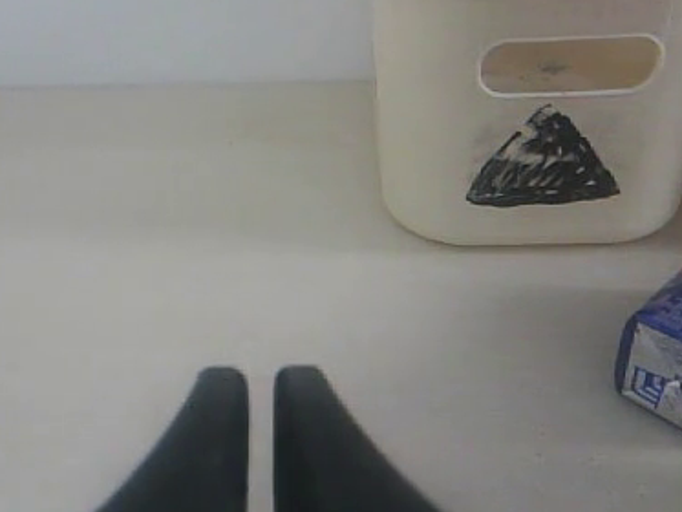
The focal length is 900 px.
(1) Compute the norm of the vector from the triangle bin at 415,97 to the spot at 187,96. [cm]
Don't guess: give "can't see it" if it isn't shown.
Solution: Measured in 3D, the distance from the triangle bin at 415,97 to the spot at 187,96 is 28.3 centimetres.
